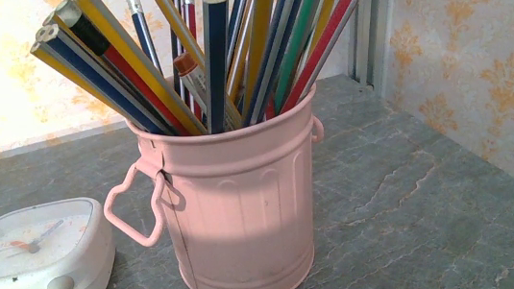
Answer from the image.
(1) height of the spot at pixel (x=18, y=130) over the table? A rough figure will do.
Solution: 0.02 m
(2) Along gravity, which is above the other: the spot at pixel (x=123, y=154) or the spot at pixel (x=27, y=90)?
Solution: The spot at pixel (x=27, y=90)
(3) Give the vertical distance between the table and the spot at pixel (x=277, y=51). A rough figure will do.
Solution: 0.15 m
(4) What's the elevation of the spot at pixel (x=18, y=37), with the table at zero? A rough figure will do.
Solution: 0.12 m
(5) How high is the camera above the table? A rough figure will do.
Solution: 0.19 m
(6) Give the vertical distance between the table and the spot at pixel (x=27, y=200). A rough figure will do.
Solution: 0.00 m
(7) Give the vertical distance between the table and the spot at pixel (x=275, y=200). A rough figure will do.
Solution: 0.07 m
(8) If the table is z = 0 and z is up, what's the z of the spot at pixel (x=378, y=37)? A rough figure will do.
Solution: 0.04 m
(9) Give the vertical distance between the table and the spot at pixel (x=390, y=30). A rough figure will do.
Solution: 0.04 m
